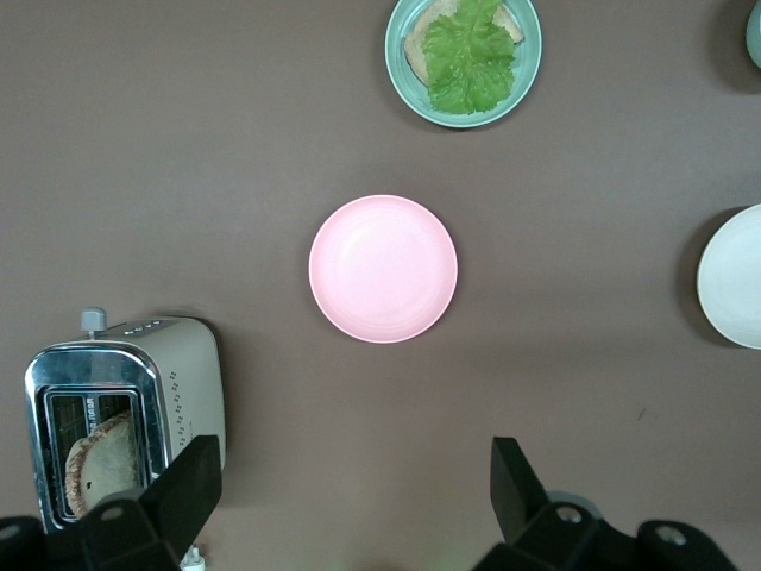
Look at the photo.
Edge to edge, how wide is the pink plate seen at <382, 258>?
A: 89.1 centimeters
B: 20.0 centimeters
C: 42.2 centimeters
B
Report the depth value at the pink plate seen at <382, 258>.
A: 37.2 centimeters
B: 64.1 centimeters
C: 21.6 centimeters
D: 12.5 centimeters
B
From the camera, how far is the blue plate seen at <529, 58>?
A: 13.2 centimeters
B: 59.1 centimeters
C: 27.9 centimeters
B
